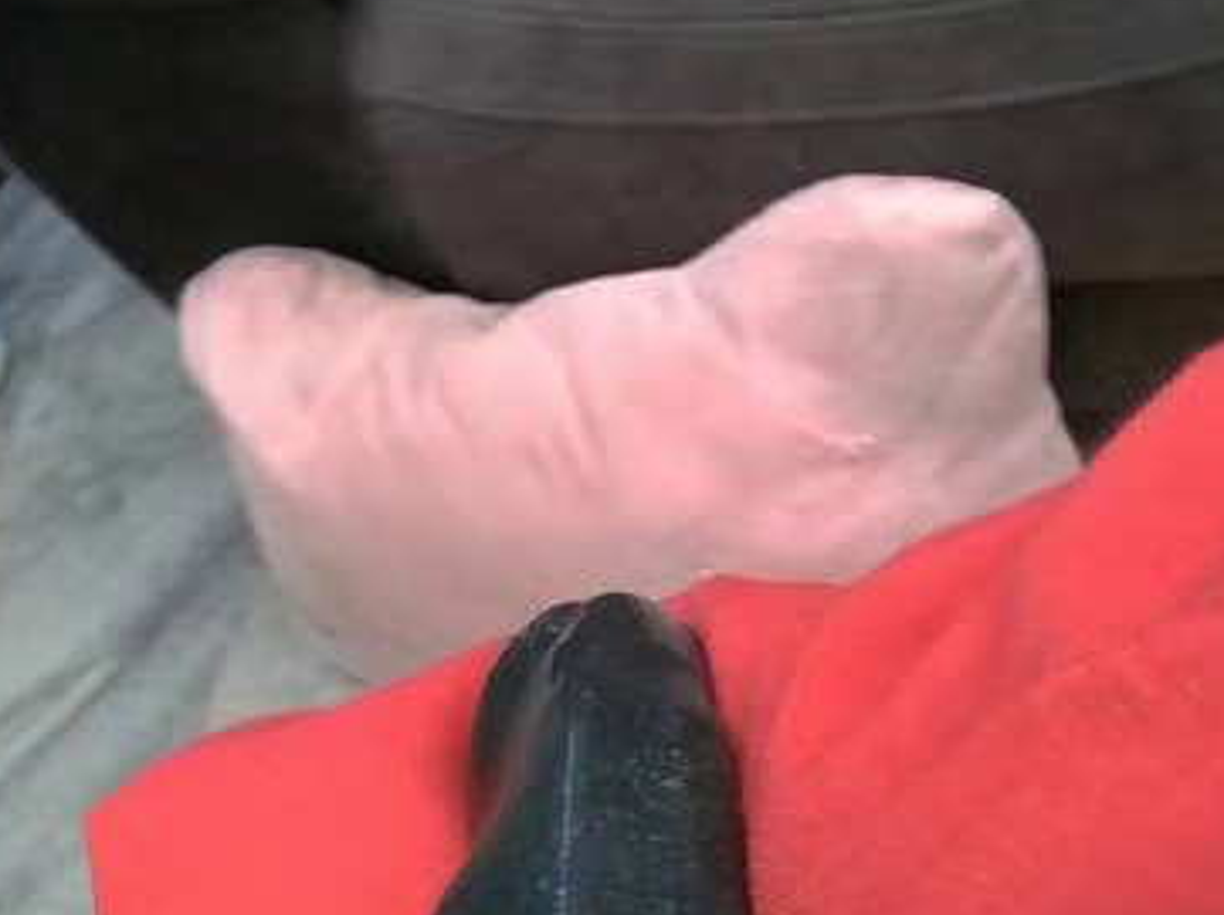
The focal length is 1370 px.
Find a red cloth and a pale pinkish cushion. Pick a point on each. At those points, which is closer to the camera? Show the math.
Red cloth: pixel (1222, 808), depth ≈ 5.5 cm
Pale pinkish cushion: pixel (778, 408), depth ≈ 53.4 cm
Depths: 5.5 < 53.4
Answer: red cloth
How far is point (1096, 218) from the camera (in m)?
0.53
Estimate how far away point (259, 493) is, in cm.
65.9
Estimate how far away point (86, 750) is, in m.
0.93
